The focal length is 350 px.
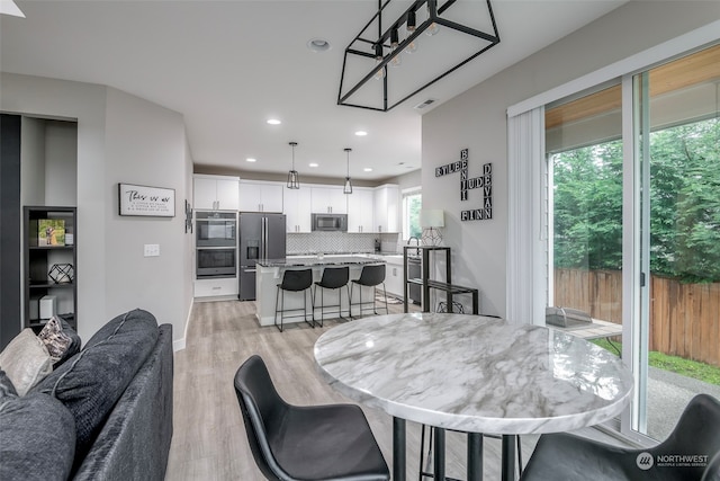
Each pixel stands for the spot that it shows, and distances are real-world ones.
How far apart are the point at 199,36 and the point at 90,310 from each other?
2.62m

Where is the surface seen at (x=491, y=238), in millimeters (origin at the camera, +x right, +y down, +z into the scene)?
(1175, -20, 3111)

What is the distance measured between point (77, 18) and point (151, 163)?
155cm

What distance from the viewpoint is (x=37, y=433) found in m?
0.82

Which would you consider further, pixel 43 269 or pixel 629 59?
pixel 43 269

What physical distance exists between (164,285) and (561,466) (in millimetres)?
3835

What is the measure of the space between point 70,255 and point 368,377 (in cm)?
370

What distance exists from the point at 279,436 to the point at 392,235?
691cm

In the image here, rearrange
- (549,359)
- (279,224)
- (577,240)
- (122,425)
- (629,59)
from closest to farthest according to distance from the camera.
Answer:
(122,425), (549,359), (629,59), (577,240), (279,224)

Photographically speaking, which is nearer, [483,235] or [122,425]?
[122,425]

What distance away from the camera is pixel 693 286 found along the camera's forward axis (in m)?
1.95

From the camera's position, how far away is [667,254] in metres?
2.03

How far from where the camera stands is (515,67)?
286 centimetres

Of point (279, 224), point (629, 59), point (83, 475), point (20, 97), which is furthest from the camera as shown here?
point (279, 224)

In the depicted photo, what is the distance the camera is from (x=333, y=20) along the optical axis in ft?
7.44

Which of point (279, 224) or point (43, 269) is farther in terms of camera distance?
point (279, 224)

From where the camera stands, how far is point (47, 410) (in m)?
0.92

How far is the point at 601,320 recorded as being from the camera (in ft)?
7.79

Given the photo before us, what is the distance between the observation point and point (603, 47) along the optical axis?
7.32ft

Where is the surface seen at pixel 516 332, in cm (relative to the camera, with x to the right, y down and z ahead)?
(69, 41, 154)

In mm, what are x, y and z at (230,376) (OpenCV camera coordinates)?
(-1172, 1228, 3131)

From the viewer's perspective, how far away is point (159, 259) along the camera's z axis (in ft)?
12.2

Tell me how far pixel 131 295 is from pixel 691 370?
14.6 ft
